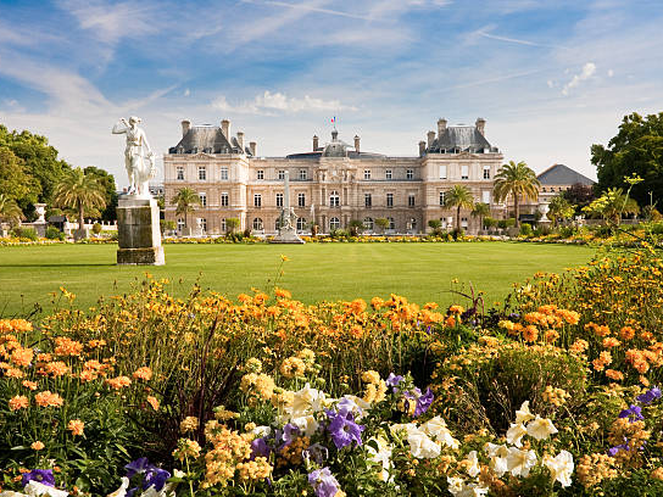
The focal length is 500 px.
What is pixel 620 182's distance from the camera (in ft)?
151

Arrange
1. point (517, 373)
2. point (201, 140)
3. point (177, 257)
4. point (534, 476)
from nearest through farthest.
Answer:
point (534, 476), point (517, 373), point (177, 257), point (201, 140)

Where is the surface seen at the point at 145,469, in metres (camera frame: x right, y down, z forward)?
(-0.83, 0.98, 2.25)

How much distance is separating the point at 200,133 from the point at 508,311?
71.0 meters

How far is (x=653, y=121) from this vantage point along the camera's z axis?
155 feet

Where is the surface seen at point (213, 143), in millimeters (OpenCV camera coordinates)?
(-16833, -15102, 72251)

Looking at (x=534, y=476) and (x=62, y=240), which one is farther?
(x=62, y=240)

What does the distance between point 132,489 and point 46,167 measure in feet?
216

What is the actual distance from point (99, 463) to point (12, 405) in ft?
1.53

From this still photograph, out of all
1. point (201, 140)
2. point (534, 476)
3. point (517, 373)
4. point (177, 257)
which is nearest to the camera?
point (534, 476)

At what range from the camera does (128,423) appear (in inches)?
106

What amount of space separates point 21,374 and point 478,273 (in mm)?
11892

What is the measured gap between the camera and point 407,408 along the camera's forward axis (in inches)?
106

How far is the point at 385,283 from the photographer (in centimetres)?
1142

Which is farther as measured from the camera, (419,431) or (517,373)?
(517,373)

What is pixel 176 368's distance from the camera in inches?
156

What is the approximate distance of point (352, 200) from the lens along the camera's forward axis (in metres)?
73.7

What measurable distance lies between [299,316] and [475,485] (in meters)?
2.55

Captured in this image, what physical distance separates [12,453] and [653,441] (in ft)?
10.8

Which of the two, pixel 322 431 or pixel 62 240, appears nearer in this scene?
pixel 322 431

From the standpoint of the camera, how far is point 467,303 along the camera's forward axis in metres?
8.45

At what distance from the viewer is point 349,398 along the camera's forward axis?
2.34m

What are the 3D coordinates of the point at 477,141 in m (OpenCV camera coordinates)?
(20.76, -15.20, 71.60)
